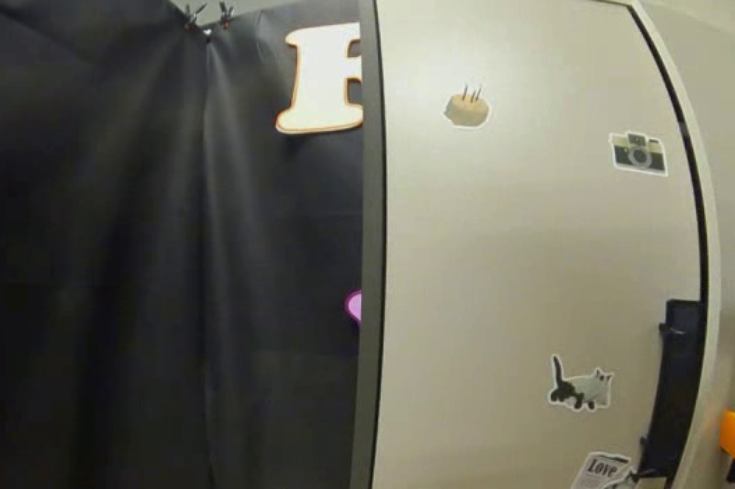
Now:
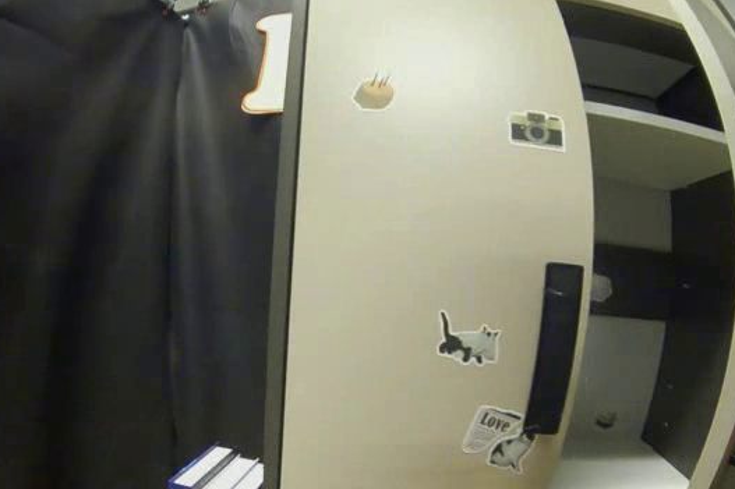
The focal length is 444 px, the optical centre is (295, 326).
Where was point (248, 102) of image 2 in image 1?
[284, 121]
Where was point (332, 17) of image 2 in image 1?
[405, 24]
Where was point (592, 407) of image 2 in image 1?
hidden
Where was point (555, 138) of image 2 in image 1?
[658, 163]
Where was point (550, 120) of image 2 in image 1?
[650, 143]
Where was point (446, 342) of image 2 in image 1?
[559, 388]
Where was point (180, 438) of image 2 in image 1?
[219, 485]
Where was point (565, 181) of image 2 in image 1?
[672, 210]
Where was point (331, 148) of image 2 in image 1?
[421, 167]
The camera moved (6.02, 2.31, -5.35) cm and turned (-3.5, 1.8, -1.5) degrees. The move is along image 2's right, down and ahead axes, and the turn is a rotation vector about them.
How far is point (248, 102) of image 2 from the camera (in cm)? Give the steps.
Same point in image 1: (284, 121)
Lens distortion: too large to triangulate
Depth by eye ≈ 83.4 cm
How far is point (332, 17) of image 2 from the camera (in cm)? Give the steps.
Same point in image 1: (405, 24)
Lens distortion: too large to triangulate
Depth by eye ≈ 33.5 cm
